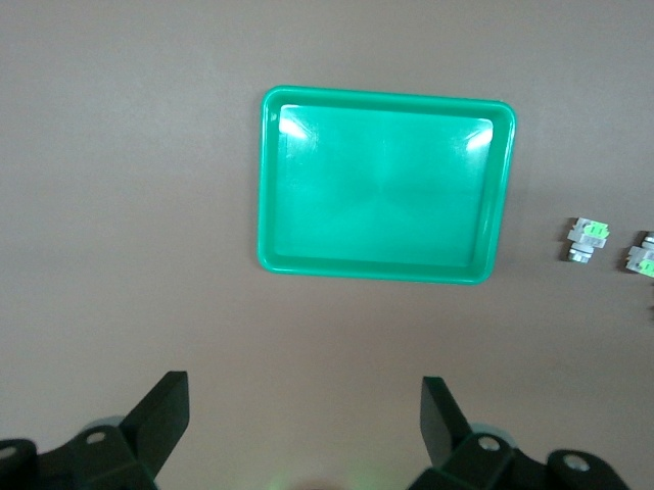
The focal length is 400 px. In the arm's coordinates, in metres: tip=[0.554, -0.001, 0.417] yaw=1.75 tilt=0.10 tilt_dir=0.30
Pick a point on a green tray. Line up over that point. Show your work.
Green tray: at (383, 184)
Spot straight below the gripper: (319, 238)
Gap right in the image: about 0.092 m
Gap up in the image: about 0.077 m
Image right, in the arm's axes = (cos(yaw), sin(yaw)) = (cos(1.75), sin(1.75)) = (-0.178, 0.984)
Image up, in the arm's axes = (-sin(yaw), cos(yaw)) = (-0.984, -0.178)
Move = gap right * image right + gap up * image up = 0.092 * (-0.178, 0.984) + 0.077 * (-0.984, -0.178) = (-0.092, 0.077) m
New position = tip + move = (0.554, -0.001) + (-0.092, 0.077) = (0.462, 0.076) m
Length of the move = sqrt((-0.092)^2 + 0.077^2) = 0.120 m
Lined up before the move (within 0.02 m)? 0.120 >= 0.02, so no
